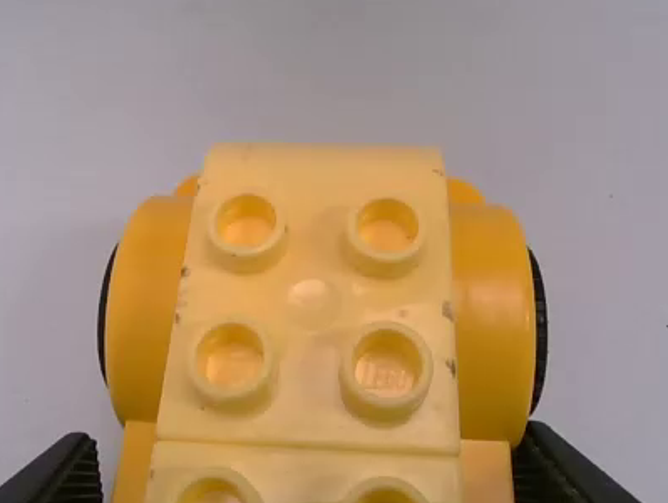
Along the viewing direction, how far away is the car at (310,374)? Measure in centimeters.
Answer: 7 cm
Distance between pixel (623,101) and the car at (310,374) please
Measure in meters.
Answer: 0.12 m
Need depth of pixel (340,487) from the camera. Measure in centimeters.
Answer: 7 cm
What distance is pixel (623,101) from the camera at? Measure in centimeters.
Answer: 15 cm
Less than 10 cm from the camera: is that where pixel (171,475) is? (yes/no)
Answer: Yes
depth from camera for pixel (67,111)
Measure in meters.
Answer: 0.15 m
